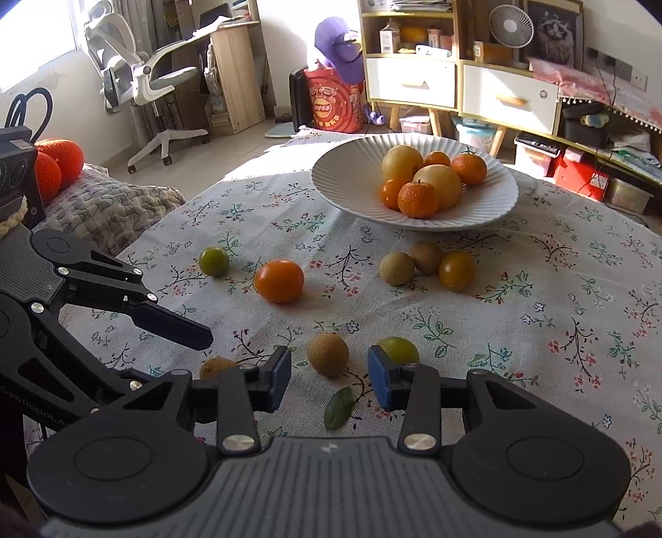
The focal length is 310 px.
distance the green leaf at x=339, y=407 to the sofa cushion at x=103, y=206: 39.1 centimeters
range to the green leaf at x=339, y=407: 16.6 centimeters
distance from camera to the sofa cushion at x=103, y=206: 32.8 centimeters
depth reading for the white ribbed bowl at x=488, y=216: 22.0 centimeters
the green fruit at x=400, y=349 camera depth: 16.5 centimeters
nearest pick (the spot at x=375, y=182, the large orange fruit at x=278, y=280): the large orange fruit at x=278, y=280
